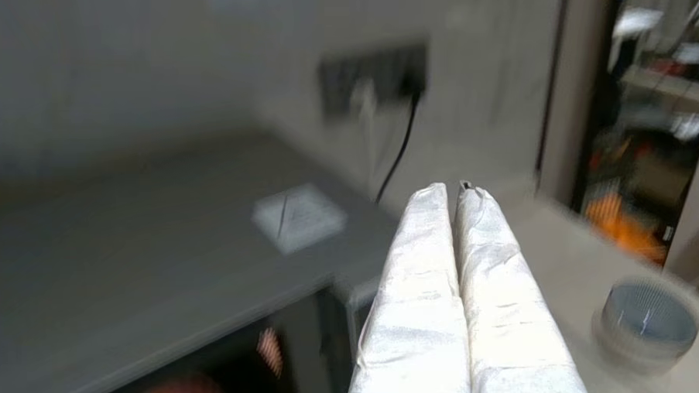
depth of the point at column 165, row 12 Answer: 56.9 cm
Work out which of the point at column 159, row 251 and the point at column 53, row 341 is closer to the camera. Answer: The point at column 53, row 341
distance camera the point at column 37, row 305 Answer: 39.6 cm
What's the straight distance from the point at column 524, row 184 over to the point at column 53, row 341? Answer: 86.3 cm
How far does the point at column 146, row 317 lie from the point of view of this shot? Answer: 36.8 cm
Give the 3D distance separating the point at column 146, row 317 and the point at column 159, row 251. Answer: 8.5 cm
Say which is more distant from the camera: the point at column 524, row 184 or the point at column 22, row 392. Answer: The point at column 524, row 184
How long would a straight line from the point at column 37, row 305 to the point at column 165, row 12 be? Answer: 33.3 cm
